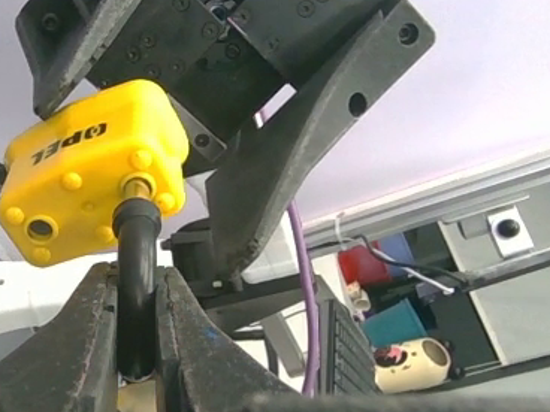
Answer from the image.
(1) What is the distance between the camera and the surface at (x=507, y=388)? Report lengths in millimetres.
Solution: 3126 millimetres from the camera.
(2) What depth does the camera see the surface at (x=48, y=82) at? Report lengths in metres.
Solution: 0.169 metres from the camera.
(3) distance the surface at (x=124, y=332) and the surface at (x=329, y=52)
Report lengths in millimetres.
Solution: My estimate is 164 millimetres.
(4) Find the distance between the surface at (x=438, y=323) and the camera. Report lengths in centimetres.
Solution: Estimated at 333.6 centimetres.
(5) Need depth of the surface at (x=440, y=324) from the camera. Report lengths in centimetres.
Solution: It's about 332.6 centimetres away.
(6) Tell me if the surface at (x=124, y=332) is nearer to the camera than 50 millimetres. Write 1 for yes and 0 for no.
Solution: 0
